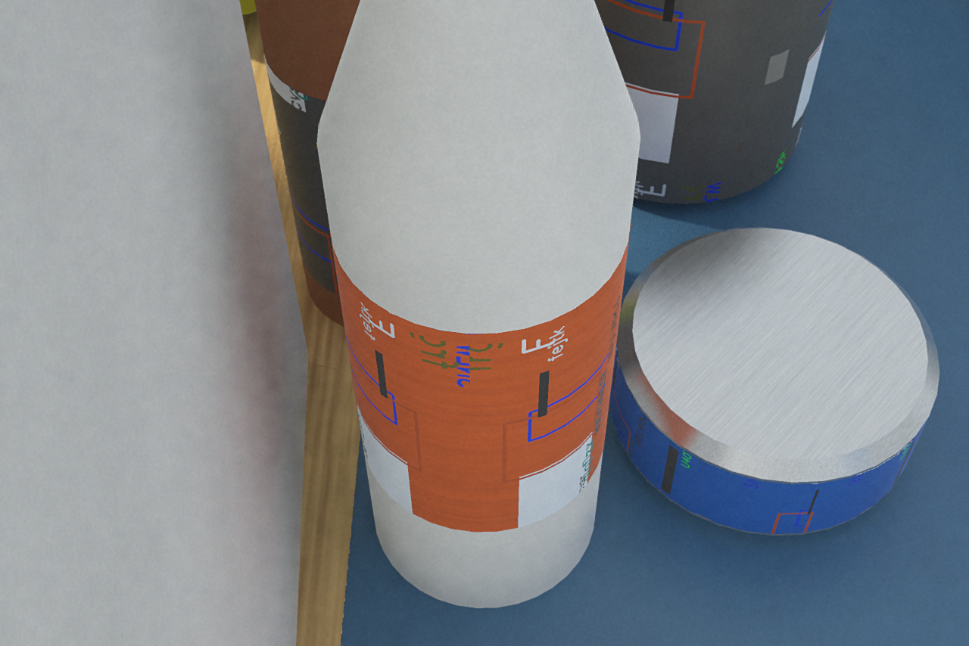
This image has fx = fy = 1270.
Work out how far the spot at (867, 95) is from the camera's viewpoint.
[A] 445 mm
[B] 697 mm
A
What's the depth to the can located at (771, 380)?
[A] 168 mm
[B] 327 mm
B
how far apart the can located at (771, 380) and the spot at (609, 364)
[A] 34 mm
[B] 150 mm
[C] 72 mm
C
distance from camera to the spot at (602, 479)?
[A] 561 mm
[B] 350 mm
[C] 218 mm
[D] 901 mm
B
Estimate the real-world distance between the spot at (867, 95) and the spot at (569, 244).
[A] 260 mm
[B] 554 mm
A
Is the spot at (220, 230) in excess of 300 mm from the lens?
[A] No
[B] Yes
A
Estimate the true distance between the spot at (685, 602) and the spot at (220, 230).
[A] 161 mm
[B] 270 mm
A
